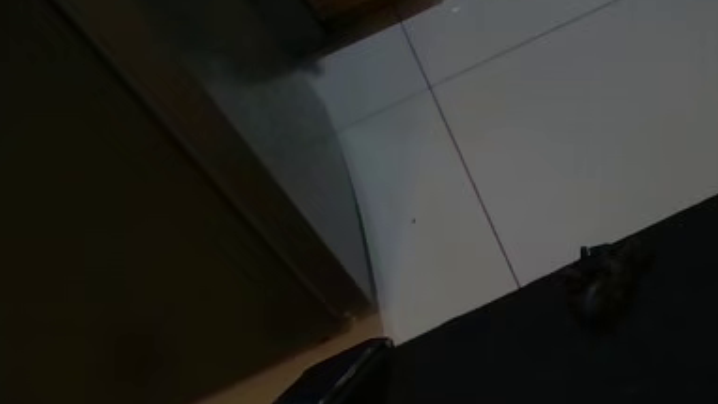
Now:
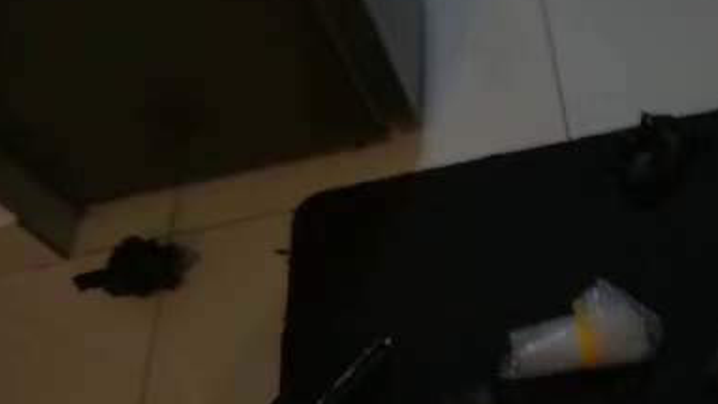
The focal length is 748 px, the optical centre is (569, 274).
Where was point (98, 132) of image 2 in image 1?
[63, 392]
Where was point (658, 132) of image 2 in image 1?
[600, 261]
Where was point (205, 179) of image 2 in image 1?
out of view
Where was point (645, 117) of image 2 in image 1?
[584, 250]
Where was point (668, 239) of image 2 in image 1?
[635, 360]
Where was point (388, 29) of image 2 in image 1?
[327, 228]
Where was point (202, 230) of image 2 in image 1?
out of view
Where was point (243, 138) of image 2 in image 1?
[207, 362]
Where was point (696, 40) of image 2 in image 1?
[613, 169]
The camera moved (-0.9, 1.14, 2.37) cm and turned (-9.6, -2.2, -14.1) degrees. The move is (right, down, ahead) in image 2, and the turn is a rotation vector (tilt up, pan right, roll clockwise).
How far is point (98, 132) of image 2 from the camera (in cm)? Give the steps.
Same point in image 1: (63, 392)
Lens distortion: too large to triangulate
Depth by eye ~ 77.9 cm
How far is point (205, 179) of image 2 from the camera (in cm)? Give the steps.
Same point in image 1: out of view, so can't triangulate
Depth by eye ~ 85.1 cm
